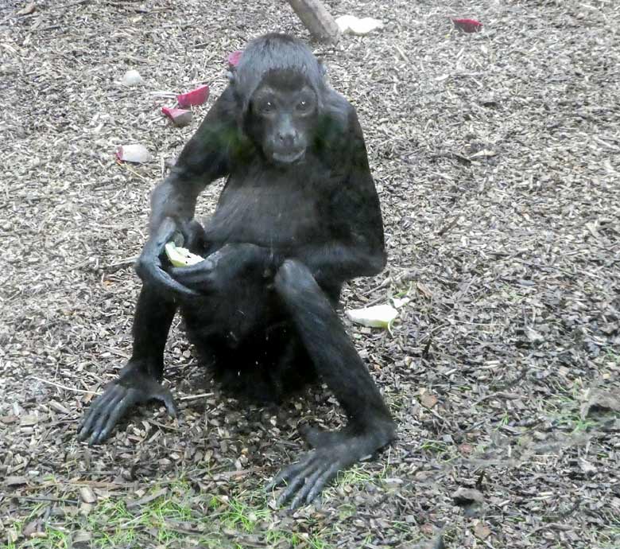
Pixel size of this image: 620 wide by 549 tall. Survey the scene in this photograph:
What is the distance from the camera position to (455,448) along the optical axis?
15.8ft

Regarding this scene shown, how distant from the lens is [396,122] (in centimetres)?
778

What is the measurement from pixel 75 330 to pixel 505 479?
286 cm

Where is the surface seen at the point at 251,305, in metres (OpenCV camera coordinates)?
(-0.34, 0.18, 4.88)

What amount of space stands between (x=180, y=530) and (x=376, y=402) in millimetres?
1263

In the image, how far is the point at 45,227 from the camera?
6.50m

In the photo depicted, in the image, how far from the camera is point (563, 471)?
15.1 ft

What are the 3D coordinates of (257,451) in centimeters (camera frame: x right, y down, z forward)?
(-30, 100, 481)

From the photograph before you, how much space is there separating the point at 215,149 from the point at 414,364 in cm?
184

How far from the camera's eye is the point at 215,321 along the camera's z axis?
4.93m

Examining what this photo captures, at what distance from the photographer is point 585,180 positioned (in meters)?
6.95

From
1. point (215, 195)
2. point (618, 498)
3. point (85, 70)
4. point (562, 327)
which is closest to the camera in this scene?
point (618, 498)

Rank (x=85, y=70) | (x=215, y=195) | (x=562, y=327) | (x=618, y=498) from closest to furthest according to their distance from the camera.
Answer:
(x=618, y=498)
(x=562, y=327)
(x=215, y=195)
(x=85, y=70)

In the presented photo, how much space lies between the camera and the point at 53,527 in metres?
4.26

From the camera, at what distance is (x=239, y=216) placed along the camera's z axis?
16.3 ft

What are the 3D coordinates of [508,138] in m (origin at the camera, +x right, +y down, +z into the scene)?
(1.77, -1.21, 7.54)

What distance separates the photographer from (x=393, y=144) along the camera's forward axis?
293 inches

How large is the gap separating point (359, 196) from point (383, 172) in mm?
2355

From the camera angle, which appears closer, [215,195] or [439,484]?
[439,484]

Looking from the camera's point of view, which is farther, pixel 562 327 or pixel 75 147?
pixel 75 147

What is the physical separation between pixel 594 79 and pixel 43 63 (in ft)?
17.8

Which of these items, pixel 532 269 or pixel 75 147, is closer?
pixel 532 269

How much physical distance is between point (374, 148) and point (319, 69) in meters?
2.80
